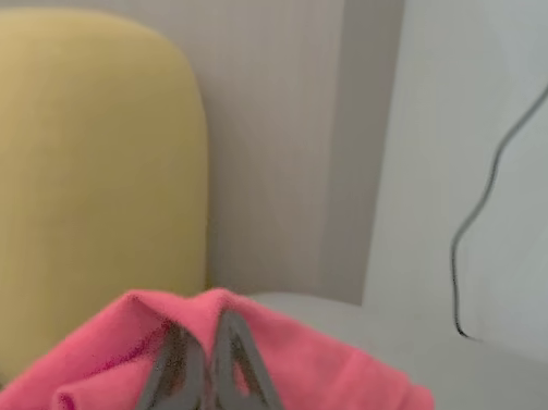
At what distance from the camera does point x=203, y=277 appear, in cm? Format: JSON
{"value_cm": 78.3}
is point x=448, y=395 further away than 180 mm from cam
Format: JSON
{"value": true}
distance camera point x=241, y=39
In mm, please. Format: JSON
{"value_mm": 709}
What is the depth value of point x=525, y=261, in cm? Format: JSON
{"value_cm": 85.7}
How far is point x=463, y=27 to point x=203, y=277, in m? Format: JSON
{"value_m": 0.511}
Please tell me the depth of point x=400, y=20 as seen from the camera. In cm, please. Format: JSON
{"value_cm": 83.3}
